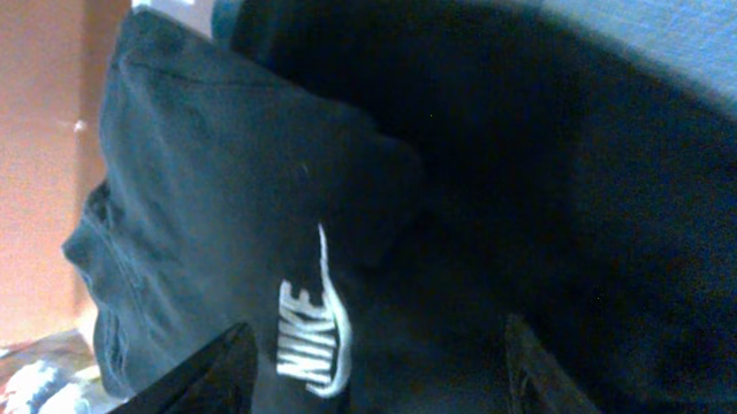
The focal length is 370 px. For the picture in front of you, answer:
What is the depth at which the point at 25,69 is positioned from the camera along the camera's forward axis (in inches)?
22.47

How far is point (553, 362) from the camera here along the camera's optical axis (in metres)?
0.071

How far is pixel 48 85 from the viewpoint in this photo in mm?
596

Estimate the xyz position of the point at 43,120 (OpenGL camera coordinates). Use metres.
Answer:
(-0.527, 0.140, -0.605)

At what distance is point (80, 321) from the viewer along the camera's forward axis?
27.81 inches

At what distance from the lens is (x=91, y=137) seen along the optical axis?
612mm

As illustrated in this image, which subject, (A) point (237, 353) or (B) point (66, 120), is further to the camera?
(B) point (66, 120)

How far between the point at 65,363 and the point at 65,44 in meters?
1.458

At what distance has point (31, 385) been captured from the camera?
51.82 inches

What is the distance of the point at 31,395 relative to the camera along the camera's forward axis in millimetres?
1280

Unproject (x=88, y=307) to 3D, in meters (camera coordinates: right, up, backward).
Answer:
(-0.507, -0.187, -0.676)

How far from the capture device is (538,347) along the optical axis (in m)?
0.076

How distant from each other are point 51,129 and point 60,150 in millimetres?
37

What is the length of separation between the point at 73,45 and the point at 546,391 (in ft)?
2.595

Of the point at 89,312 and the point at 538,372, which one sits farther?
the point at 89,312

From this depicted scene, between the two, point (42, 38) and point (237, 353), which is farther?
point (42, 38)

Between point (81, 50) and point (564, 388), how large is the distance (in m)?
0.793
